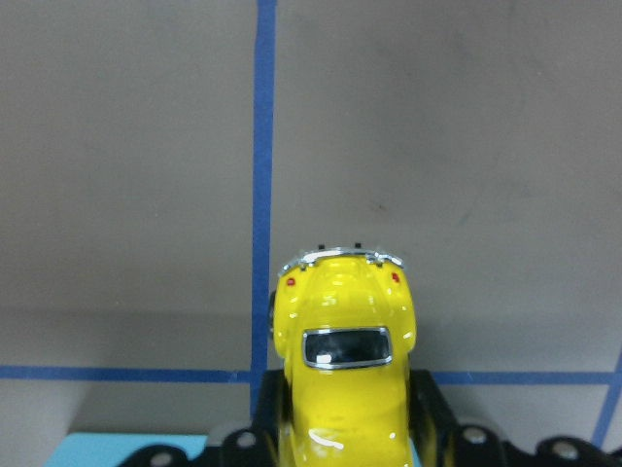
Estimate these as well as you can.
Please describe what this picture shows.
The picture shows a yellow toy car at a dark gripper, above a grey surface marked with blue lines.
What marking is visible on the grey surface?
Straight blue lines that cross
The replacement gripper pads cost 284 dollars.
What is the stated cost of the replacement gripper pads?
The stated cost is 284 dollars.
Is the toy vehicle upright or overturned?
The toy vehicle is upright, with its roof facing the camera.
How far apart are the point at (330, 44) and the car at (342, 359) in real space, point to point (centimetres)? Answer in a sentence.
The Euclidean distance from the point at (330, 44) to the car at (342, 359) measures 15.6 cm.
